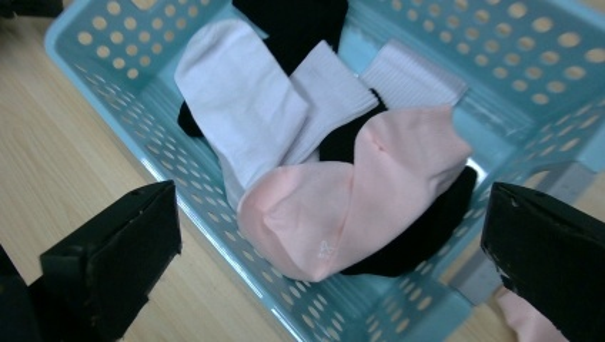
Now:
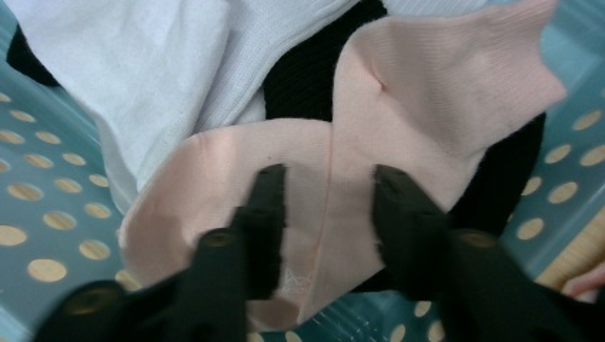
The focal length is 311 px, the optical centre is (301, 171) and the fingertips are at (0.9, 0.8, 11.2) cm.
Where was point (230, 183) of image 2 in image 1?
[296, 192]
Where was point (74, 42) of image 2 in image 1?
[218, 114]
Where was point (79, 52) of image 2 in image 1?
[219, 119]
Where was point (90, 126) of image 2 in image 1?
[211, 161]
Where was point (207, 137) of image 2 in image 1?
[286, 169]
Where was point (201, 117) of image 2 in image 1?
[284, 159]
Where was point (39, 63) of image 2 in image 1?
[195, 123]
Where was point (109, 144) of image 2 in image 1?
[227, 170]
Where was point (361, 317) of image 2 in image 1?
[366, 299]
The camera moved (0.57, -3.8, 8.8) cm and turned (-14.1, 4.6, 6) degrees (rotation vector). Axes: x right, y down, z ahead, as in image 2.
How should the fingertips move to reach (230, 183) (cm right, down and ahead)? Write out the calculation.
In image 1: (296, 192)
Lens distortion: small
With the camera's turn undone = (296, 192) rotated by (14.1, -4.6, -6) degrees = (269, 117)
Disparity in y = 117 - 183 = -66 px
Pixels from centre = 117 - 171 = -54 px
Depth = (focal length * move down - pixels from centre * move ahead) / disparity = (311 * (-3.8) - (-54) * 8.8) / (-66) = (-1181.8 - (-475.2)) / (-66) = -706.6 / (-66) = 10.7 cm
Right of the camera = (x - centre x) * depth / focal length = (230 - 301) * 10.7 / 311 = -2.4 cm
Down from the camera = (y - centre y) * depth / focal length = (183 - 171) * 10.7 / 311 = 0.4 cm
Offset = (right, down, depth) - fingertips = (-2.4, 0.4, 10.7) - (0.9, 0.8, 11.2) = (-3.3, -0.4, -0.5) cm
Would the fingertips close on that exact spot? maybe
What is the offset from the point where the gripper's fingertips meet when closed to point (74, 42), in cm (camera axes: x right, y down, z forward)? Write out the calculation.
In image 1: (218, 114)
Lens distortion: small
With the camera's turn undone = (218, 114) rotated by (14.1, -4.6, -6) degrees = (172, 38)
Disparity in x = 172 - 74 = 98 px
Pixels from centre = 172 - 301 = -129 px
Depth = (focal length * move right - pixels from centre * move ahead) / disparity = (311 * 0.57 - (-129) * 8.8) / 98 = (177.27 - (-1135.2)) / 98 = 1312.47 / 98 = 13.4 cm
Right of the camera = (x - centre x) * depth / focal length = (74 - 301) * 13.4 / 311 = -9.8 cm
Down from the camera = (y - centre y) * depth / focal length = (42 - 171) * 13.4 / 311 = -5.6 cm
Offset = (right, down, depth) - fingertips = (-9.8, -5.6, 13.4) - (0.9, 0.8, 11.2) = (-10.7, -6.4, 2.2) cm
Would the fingertips close on that exact spot? no
